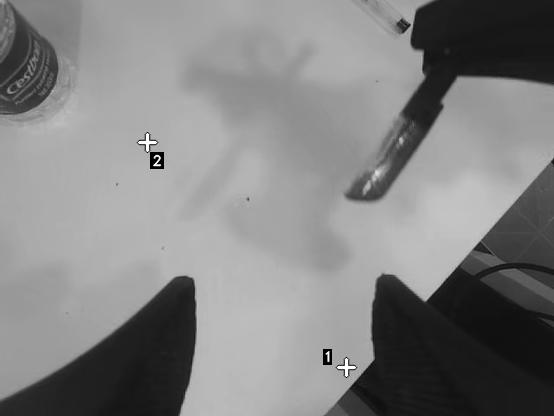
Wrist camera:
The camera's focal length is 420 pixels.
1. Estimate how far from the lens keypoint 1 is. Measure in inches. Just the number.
12.1
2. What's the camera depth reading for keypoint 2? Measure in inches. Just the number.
12.2
